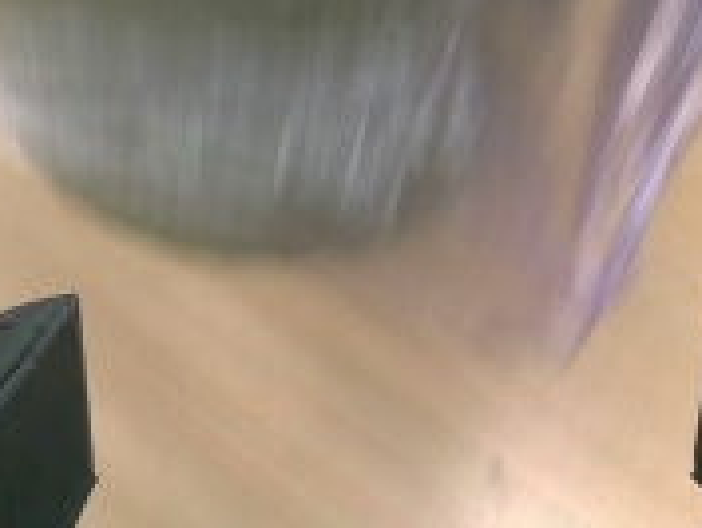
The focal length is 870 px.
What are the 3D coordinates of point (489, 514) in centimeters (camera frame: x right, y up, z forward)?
(3.3, -6.0, 20.7)

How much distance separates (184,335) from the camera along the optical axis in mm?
222

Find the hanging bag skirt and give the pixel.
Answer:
(648, 53)

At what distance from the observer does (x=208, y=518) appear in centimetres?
19.4

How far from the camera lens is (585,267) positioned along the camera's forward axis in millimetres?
261

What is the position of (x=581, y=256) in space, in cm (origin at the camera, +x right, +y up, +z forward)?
(6.9, 0.2, 26.4)

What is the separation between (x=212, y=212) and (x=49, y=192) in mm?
49

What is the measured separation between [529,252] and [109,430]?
0.133 metres

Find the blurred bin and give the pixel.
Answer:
(255, 17)

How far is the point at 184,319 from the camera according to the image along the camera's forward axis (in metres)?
0.225

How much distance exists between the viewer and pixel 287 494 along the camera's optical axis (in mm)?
201

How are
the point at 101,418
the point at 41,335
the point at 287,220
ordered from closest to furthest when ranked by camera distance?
the point at 41,335 < the point at 101,418 < the point at 287,220

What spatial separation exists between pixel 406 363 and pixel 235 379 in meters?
0.045

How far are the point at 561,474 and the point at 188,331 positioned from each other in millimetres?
101

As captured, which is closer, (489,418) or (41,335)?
(41,335)

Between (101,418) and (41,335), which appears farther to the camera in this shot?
(101,418)

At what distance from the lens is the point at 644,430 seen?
229mm

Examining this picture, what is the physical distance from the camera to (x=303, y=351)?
225 millimetres

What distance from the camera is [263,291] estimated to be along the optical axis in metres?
0.235
